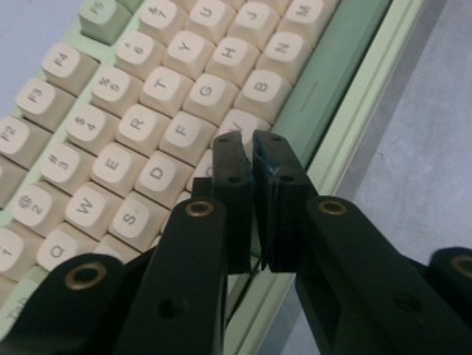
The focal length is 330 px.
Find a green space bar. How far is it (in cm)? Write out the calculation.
Location: (305, 116)
Edge pixels: (309, 62), (348, 83)
Size in pixels = √((348 - 309)² + (83 - 62)²) = 44 px
Actual size ≈ 1.7 cm
Depth = focal length × actual size / size in pixels = 330 × 1.7 / 44 = 12.8 cm
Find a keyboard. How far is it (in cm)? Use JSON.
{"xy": [167, 72], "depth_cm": 13.2}
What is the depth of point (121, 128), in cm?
12.8
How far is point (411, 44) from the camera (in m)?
0.148
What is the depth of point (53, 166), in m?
0.126
